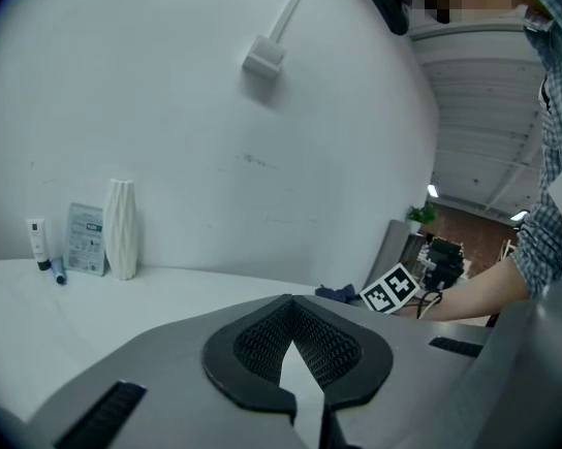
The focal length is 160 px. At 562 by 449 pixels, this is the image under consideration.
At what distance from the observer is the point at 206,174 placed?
34.1 centimetres

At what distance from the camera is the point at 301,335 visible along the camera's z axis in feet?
0.283

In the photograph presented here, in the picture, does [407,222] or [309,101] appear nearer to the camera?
[309,101]

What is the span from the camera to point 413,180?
1002mm

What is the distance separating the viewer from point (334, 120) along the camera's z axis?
0.459 meters

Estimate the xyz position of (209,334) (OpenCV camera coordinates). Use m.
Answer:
(-0.032, 0.049, 0.058)

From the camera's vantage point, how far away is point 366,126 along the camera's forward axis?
54.6cm

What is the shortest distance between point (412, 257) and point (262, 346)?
1.758 meters

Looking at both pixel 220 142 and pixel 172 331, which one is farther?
pixel 220 142

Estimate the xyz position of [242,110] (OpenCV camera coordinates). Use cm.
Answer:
(-9.8, -27.8, 32.6)

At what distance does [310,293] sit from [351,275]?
0.548 meters

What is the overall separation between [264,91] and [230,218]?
35.1 centimetres

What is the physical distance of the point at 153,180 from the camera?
287 millimetres

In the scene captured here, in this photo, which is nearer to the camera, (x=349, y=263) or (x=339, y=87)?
(x=339, y=87)

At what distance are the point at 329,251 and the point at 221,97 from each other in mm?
658

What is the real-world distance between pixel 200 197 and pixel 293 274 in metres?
0.429

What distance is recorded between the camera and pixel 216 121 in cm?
30.9

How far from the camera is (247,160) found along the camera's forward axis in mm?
377

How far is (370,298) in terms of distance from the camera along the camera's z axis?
0.261 metres

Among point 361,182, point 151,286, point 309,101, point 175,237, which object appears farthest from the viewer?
point 361,182

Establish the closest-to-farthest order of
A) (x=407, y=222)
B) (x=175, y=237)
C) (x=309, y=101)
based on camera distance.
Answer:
(x=175, y=237)
(x=309, y=101)
(x=407, y=222)

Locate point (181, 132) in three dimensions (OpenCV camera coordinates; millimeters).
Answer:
(-223, -201, 283)

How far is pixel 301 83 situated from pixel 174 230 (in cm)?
54.0
